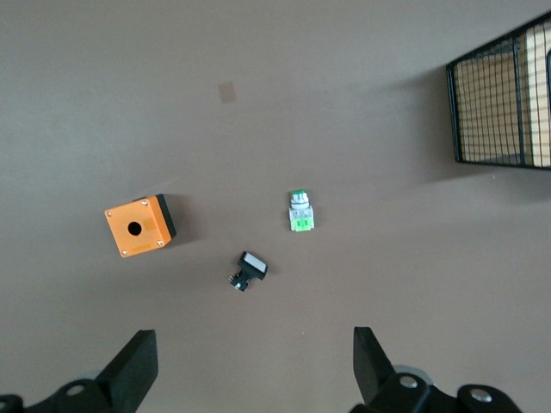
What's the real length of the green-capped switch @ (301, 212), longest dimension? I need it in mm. Probably 65 mm.
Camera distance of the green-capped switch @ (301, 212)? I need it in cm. I'd say 53.6 cm.
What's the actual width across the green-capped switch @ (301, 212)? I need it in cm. Approximately 3.6 cm.
